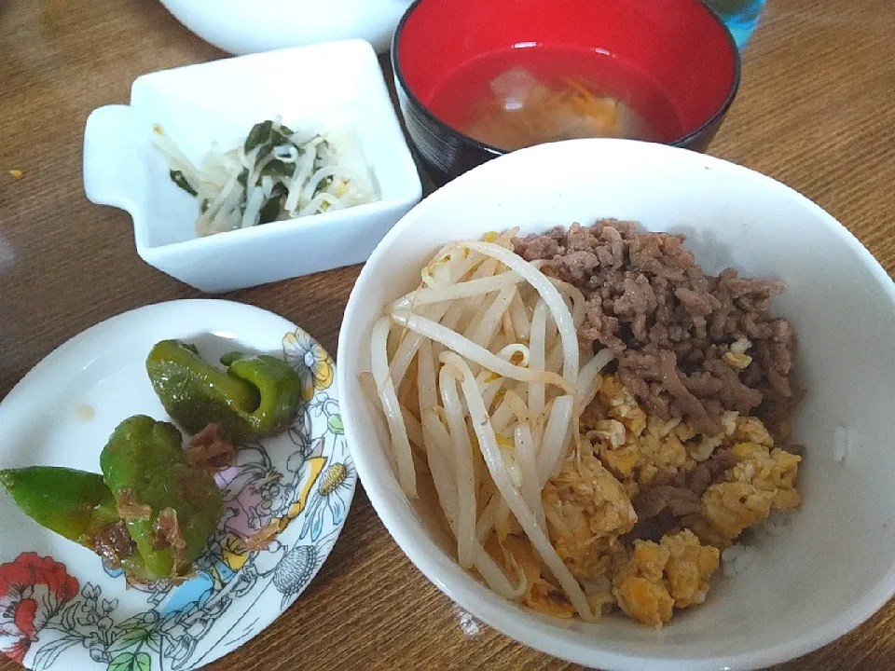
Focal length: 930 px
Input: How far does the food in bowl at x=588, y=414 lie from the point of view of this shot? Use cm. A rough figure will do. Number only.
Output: 26
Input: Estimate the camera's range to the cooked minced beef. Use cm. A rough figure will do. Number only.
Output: 26
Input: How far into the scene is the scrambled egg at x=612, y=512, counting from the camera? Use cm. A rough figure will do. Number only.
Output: 24
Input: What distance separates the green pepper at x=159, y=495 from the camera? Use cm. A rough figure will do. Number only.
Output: 27
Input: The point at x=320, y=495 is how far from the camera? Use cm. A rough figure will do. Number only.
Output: 28
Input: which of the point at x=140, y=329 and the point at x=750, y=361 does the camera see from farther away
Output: point at x=140, y=329
